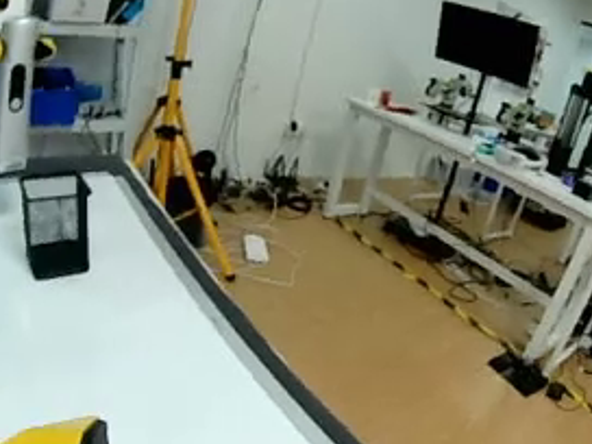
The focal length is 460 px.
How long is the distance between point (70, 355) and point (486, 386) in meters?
1.64

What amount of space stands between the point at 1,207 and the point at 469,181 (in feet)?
12.36

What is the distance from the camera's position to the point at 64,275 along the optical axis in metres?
0.47

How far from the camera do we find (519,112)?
2417mm

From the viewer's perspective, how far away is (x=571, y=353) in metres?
1.82

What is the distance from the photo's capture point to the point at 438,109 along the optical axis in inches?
109.45

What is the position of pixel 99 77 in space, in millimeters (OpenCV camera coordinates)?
(-1037, -735, 2139)

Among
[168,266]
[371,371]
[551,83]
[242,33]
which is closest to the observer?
[168,266]

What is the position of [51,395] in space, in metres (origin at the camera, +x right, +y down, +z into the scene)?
(-0.209, 0.139, 0.325)

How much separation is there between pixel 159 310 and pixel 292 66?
265.6 cm

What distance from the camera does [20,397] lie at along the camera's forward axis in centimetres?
31.2

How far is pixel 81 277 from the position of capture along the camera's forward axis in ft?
1.58

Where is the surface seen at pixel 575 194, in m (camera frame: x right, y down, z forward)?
(1.157, -0.120, 1.656)

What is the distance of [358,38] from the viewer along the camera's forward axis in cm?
306.3

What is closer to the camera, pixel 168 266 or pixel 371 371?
pixel 168 266

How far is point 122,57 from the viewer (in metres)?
2.00

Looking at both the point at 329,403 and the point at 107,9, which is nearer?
the point at 329,403

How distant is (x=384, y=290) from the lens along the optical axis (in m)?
2.15

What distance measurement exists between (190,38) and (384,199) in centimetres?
154.5

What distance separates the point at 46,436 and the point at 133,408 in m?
0.29

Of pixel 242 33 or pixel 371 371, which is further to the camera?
pixel 242 33

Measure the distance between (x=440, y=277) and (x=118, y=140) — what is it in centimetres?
181.5

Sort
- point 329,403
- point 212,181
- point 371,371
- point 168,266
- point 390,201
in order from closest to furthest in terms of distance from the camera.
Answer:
point 168,266 → point 329,403 → point 371,371 → point 212,181 → point 390,201
